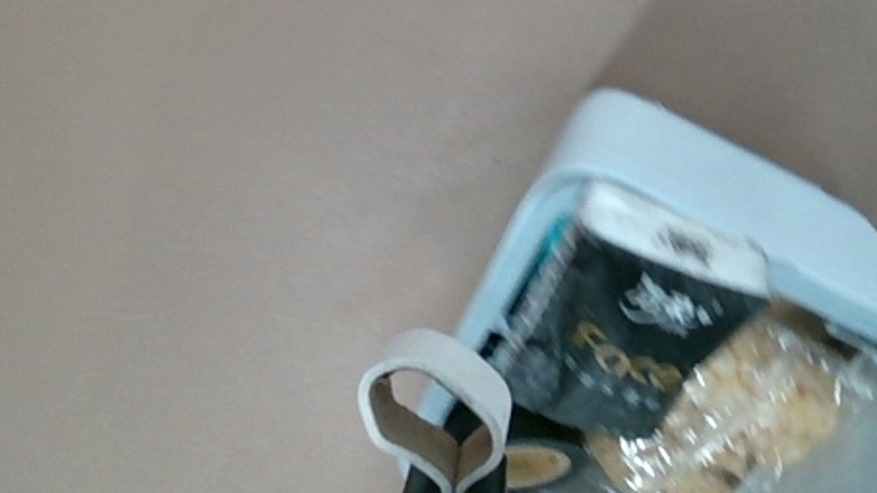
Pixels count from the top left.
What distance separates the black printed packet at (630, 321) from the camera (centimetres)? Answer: 20.0 cm.
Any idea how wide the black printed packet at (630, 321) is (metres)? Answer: 0.052 m.
